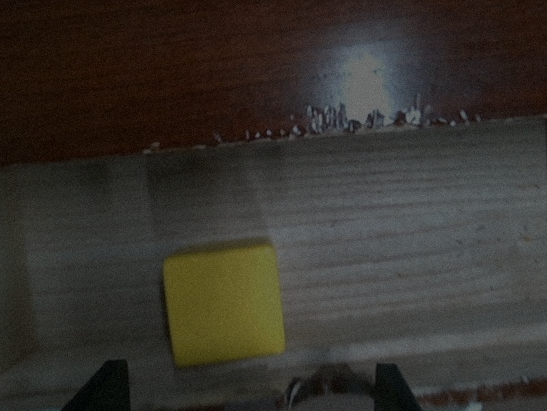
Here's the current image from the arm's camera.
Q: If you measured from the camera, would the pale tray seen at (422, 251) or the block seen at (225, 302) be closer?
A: block
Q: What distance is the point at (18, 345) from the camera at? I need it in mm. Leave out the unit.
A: 205
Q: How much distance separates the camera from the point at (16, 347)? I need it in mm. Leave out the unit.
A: 204
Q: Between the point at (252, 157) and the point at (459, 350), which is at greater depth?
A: point at (252, 157)
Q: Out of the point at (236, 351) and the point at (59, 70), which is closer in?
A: point at (59, 70)
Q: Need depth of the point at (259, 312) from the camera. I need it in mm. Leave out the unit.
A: 180
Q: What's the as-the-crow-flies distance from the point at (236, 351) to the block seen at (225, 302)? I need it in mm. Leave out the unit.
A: 22
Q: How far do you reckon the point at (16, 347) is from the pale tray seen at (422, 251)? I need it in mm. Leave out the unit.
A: 215
